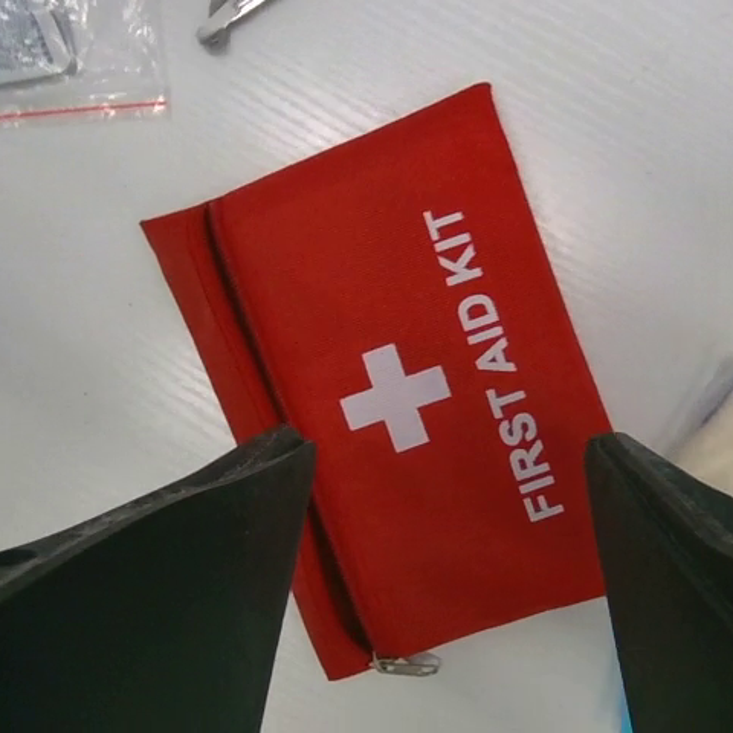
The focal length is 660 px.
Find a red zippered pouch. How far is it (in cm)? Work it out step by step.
Location: (361, 281)
Edge pixels: (316, 157), (506, 622)
Apparent size = √((506 − 316)² + (622 − 157)²) = 502 px
Real size ≈ 17.9 cm
Distance = focal length × real size / apparent size = 660 × 17.9 / 502 = 23.5 cm
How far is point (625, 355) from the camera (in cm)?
25.0
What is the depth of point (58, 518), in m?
0.258
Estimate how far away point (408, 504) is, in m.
0.229
